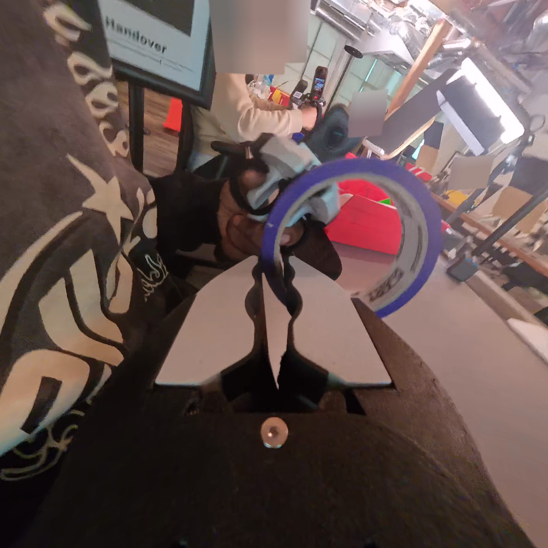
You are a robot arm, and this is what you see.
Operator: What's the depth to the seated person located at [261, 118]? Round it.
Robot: approx. 32 in
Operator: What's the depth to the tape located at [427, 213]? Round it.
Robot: approx. 5 in
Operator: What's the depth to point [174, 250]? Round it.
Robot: approx. 12 in
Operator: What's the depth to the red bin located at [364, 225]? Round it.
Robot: approx. 17 in
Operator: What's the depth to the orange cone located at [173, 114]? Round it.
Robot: approx. 104 in
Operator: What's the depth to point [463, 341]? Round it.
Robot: approx. 15 in
